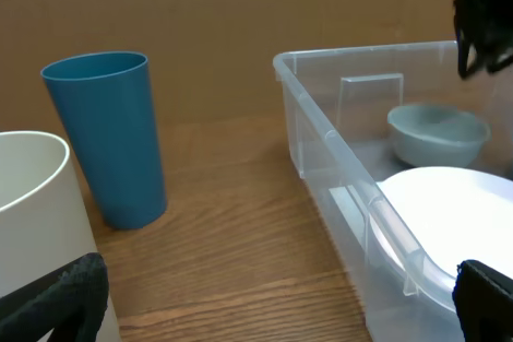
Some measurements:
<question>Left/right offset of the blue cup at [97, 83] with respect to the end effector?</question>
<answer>left: 15.4 centimetres</answer>
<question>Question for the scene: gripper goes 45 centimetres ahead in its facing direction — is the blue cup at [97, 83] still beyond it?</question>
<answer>no</answer>
